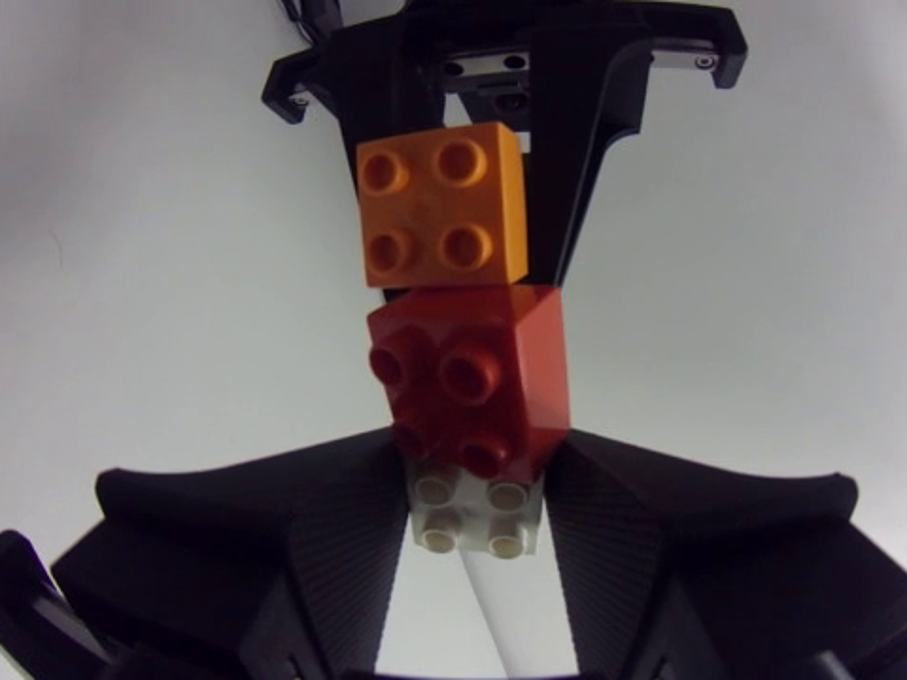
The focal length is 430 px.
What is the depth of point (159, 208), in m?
0.243
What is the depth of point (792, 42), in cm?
61.2
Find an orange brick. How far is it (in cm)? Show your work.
Location: (439, 176)
Edge pixels: (436, 128), (448, 287)
Size in the image = √((448 − 436)² + (287 − 128)²) = 159 px
True size ≈ 3.1 cm
Distance from the camera = focal length × true size ÷ size in the image = 430 × 3.1 ÷ 159 = 8.4 cm
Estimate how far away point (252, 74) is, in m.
0.426
